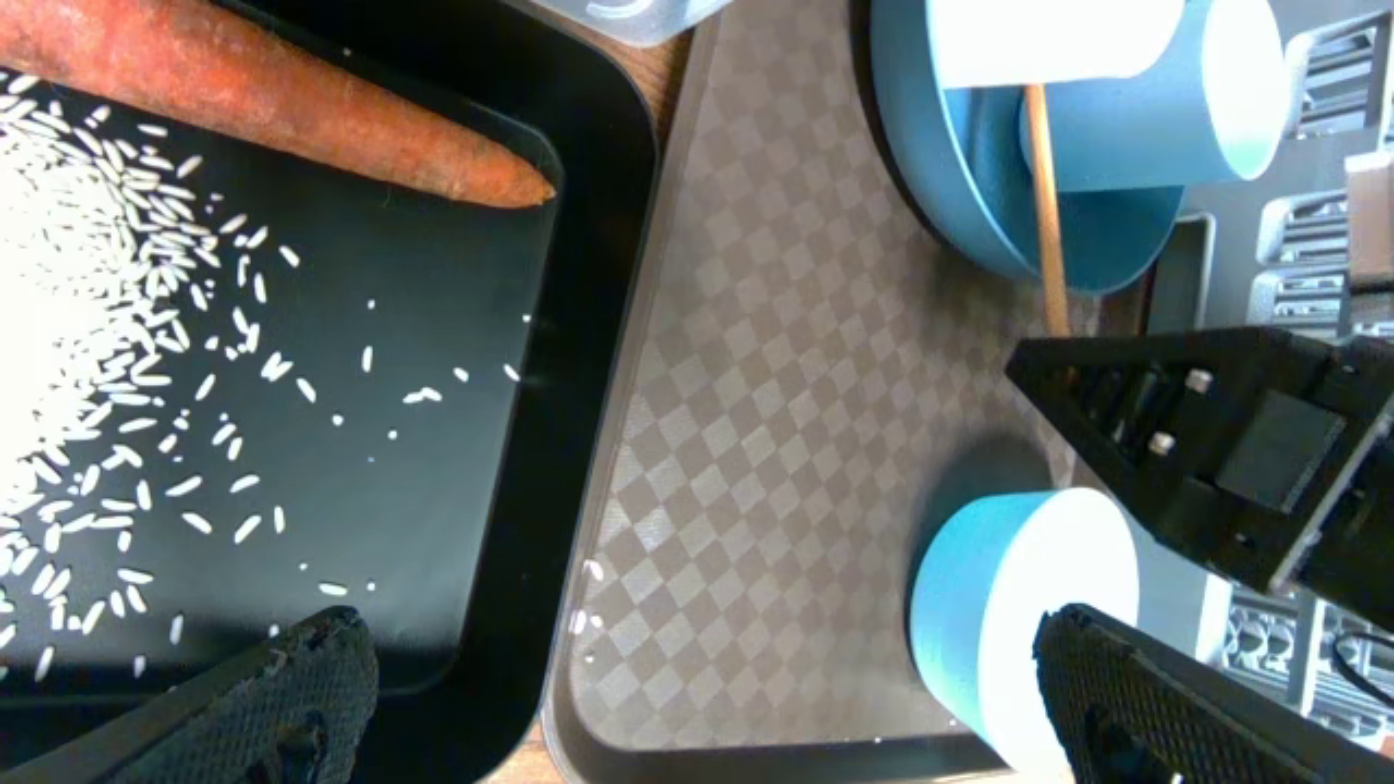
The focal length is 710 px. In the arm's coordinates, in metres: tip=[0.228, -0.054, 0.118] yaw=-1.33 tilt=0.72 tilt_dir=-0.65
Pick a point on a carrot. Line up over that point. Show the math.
Carrot: at (177, 57)
Where the gripper would land: (448, 503)
Gap right in the image ≈ -0.059 m
Gap up in the image ≈ 0.099 m
Image right, in the arm's axes = (cos(yaw), sin(yaw)) = (cos(-1.33), sin(-1.33)) = (0.238, -0.971)
Image up, in the arm's axes = (-sin(yaw), cos(yaw)) = (0.971, 0.238)
Move = gap right * image right + gap up * image up = -0.059 * (0.238, -0.971) + 0.099 * (0.971, 0.238) = (0.082, 0.081) m
Target = tip + move = (0.228, -0.054) + (0.082, 0.081) = (0.310, 0.027) m
Length of the move = sqrt(0.082^2 + 0.081^2) = 0.115 m
Lined up to begin with (within 0.02 m)? 0.115 >= 0.02, so no
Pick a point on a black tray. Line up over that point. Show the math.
Black tray: at (471, 57)
Where the gripper would land: (448, 503)
Gap right in the image ≈ 0.002 m
Gap up in the image ≈ 0.117 m
Image right, in the arm's axes = (cos(yaw), sin(yaw)) = (cos(-1.33), sin(-1.33)) = (0.238, -0.971)
Image up, in the arm's axes = (-sin(yaw), cos(yaw)) = (0.971, 0.238)
Move = gap right * image right + gap up * image up = 0.002 * (0.238, -0.971) + 0.117 * (0.971, 0.238) = (0.114, 0.026) m
Target = tip + move = (0.228, -0.054) + (0.114, 0.026) = (0.342, -0.028) m
Length of the move = sqrt(0.114^2 + 0.026^2) = 0.117 m
Lined up to begin with (within 0.02 m)? 0.117 >= 0.02, so no
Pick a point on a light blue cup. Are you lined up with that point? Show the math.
Light blue cup: at (1033, 554)
Where the gripper would land: (448, 503)
Gap right in the image ≈ 0.210 m
Gap up in the image ≈ -0.032 m
Image right, in the arm's axes = (cos(yaw), sin(yaw)) = (cos(-1.33), sin(-1.33)) = (0.238, -0.971)
Image up, in the arm's axes = (-sin(yaw), cos(yaw)) = (0.971, 0.238)
Move = gap right * image right + gap up * image up = 0.210 * (0.238, -0.971) + (-0.032) * (0.971, 0.238) = (0.019, -0.212) m
Target = tip + move = (0.228, -0.054) + (0.019, -0.212) = (0.247, -0.266) m
Length of the move = sqrt(0.019^2 + (-0.212)^2) = 0.213 m
Lined up (within 0.02 m)? 0.213 >= 0.02, so no
